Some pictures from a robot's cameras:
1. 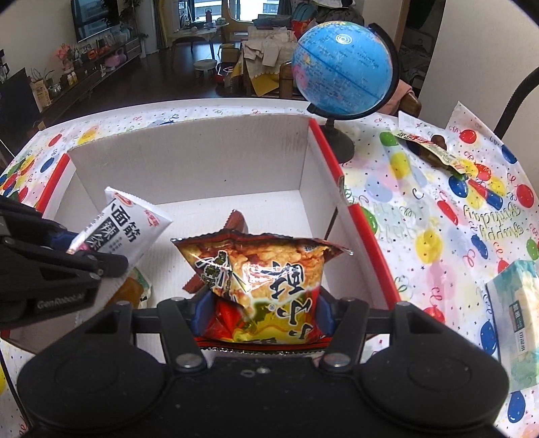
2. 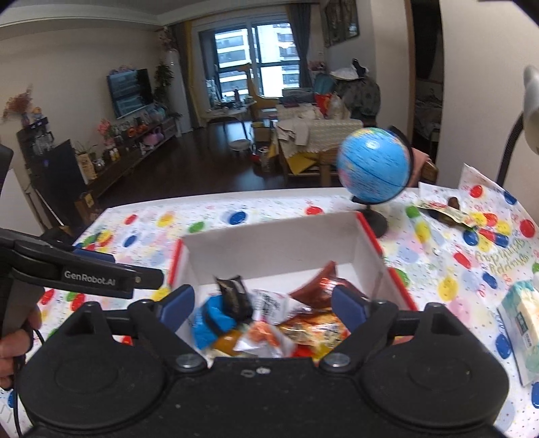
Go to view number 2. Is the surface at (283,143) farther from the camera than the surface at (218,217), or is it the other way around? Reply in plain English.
The surface at (283,143) is more distant.
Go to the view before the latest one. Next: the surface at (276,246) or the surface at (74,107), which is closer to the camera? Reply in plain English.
Going with the surface at (276,246).
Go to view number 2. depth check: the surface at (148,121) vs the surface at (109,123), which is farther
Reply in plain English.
The surface at (148,121) lies farther out.
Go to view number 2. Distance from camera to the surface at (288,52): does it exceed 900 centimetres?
No
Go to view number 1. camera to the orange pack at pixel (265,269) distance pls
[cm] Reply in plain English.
It's about 11.9 centimetres away.
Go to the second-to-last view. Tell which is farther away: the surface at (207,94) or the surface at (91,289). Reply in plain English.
The surface at (207,94).
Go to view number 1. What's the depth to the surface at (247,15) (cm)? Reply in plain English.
325.7 centimetres, roughly.
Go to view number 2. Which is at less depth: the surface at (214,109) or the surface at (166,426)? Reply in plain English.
The closer one is the surface at (166,426).
